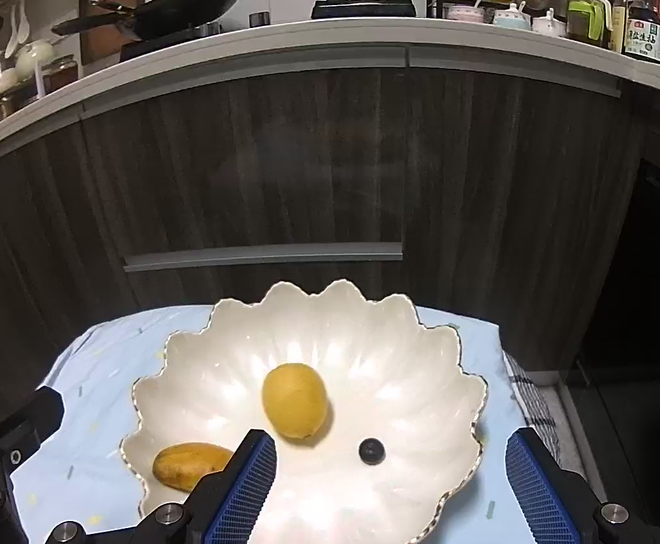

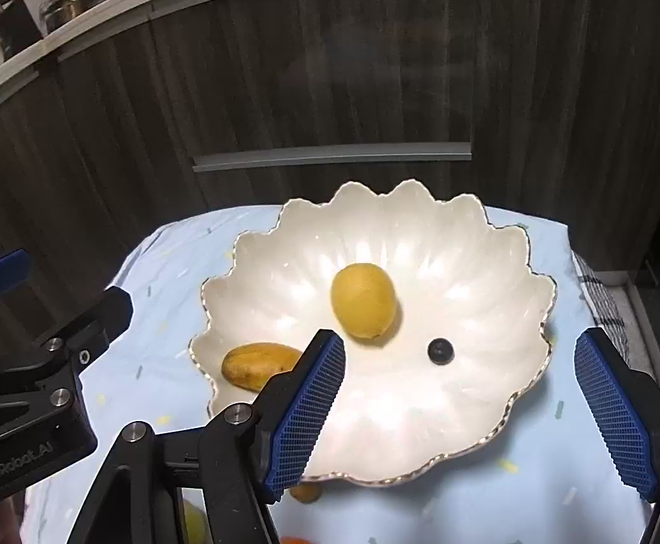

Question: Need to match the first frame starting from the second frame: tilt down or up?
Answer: up

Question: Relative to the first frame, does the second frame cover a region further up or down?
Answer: down

